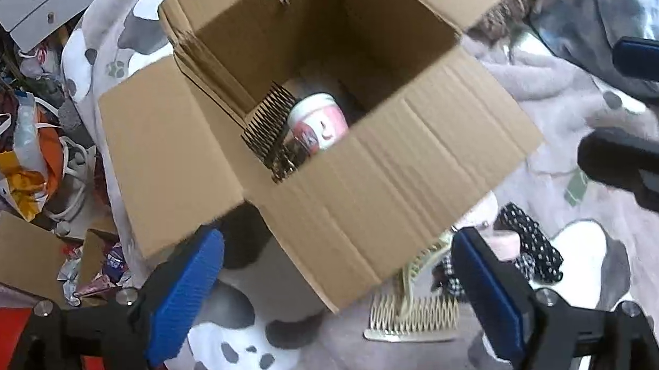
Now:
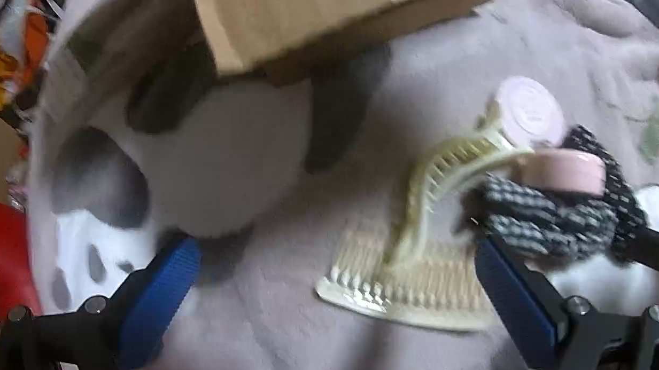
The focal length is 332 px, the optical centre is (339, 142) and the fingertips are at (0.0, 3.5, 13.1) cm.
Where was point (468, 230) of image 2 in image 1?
[439, 288]
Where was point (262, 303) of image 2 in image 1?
[337, 348]
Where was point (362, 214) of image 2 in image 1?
[380, 292]
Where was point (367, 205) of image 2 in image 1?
[383, 287]
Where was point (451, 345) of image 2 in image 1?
[442, 348]
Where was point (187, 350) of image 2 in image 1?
out of view
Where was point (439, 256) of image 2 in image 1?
[425, 304]
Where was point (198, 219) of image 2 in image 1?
[289, 312]
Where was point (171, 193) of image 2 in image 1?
[267, 300]
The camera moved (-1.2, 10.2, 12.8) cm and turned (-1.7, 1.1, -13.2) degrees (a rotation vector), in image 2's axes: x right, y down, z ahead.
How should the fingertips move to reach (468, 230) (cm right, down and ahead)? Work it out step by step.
Match in image 1: (439, 288)
Lens distortion: noticeable, but triangulation still works here
Without the rotation = (439, 288) rotated by (1.7, -1.1, 13.2) degrees = (397, 294)
Shift in x = 397 - 468 = -71 px
Pixels from centre = 397 - 339 = 58 px
Depth = (focal length * move right - pixels from centre * move ahead) / shift = (332 * (-1.2) - 58 * 12.8) / (-71) = (-398.4 - 742.4) / (-71) = -1140.8 / (-71) = 16.1 cm
Right of the camera: about 6.8 cm
Down from the camera: about 4.7 cm
Offset = (right, down, depth) - fingertips = (6.8, 4.7, 16.1) - (0.0, 3.5, 13.1) = (6.8, 1.2, 3.0) cm
Is that point where the fingertips would close? no
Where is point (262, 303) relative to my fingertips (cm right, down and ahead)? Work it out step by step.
Match in image 1: (337, 348)
Lens distortion: too large to triangulate
Depth: about 15.6 cm
Right of the camera: about -4.1 cm
Down from the camera: about 8.5 cm
Offset = (right, down, depth) - fingertips = (-4.1, 8.5, 15.6) - (0.0, 3.5, 13.1) = (-4.1, 5.0, 2.5) cm
Is that point where the fingertips would close? no
